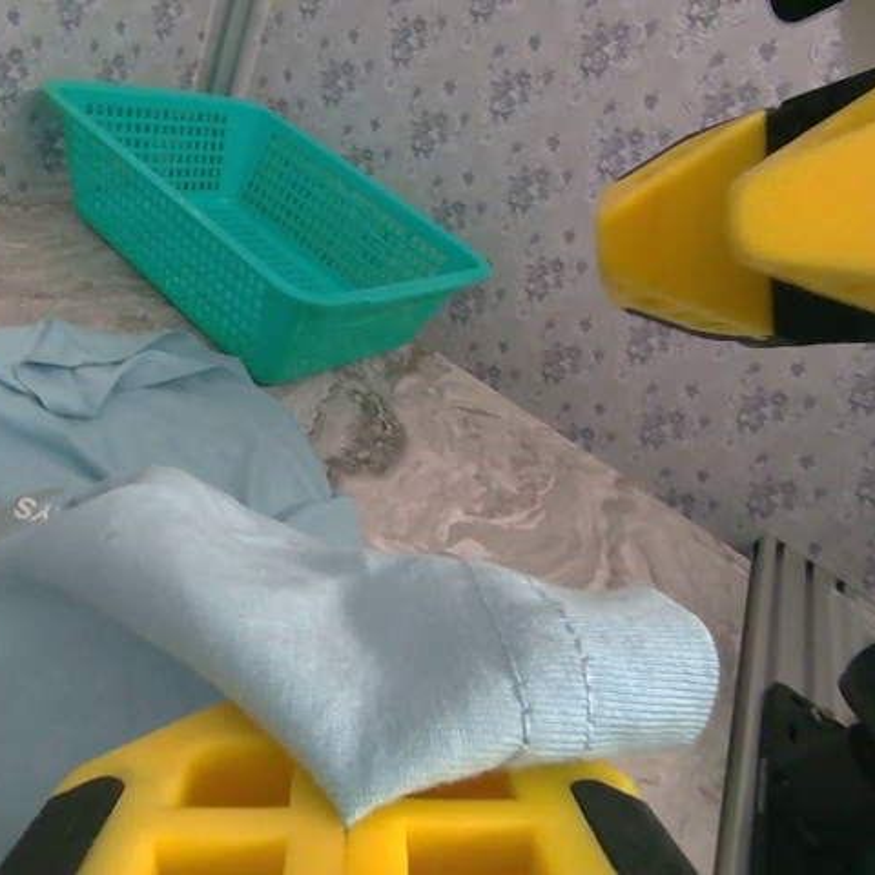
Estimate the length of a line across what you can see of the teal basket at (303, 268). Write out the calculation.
Real size ≈ 36.5 cm
Edge pixels: (46, 90), (403, 342)
Size in the image = sqrt((403 - 46)^2 + (342 - 90)^2) = 437 px
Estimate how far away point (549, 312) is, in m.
0.71
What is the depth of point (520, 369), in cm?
74.8
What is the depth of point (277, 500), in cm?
45.5
